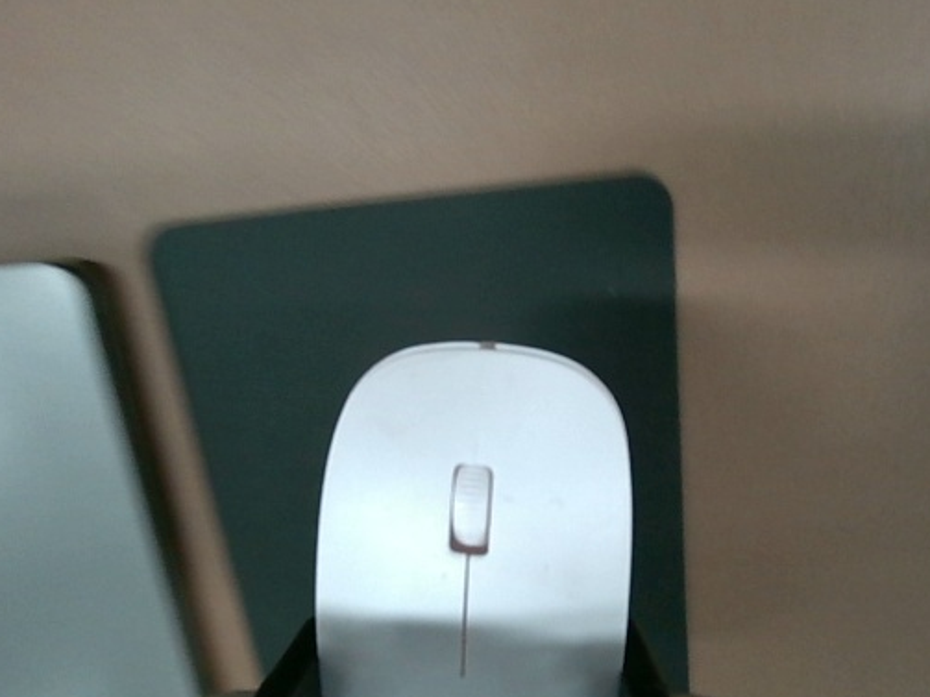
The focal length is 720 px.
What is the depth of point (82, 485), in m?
0.243
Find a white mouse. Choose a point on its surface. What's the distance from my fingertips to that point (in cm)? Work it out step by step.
Where the fingertips would meet: at (471, 678), depth: about 16.4 cm
White mouse: at (476, 527), depth: about 12.1 cm
Forward = object depth - fingertip depth = 12.1 - 16.4 = -4.3 cm
Right of the fingertips: about 0.4 cm
Down from the fingertips: about -4.2 cm
Total distance = sqrt(forward^2 + right^2 + down^2) = sqrt((-4.3)^2 + 0.4^2 + (-4.2)^2) = 6.0 cm
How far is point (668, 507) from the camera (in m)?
0.230
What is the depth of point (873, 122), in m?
0.187
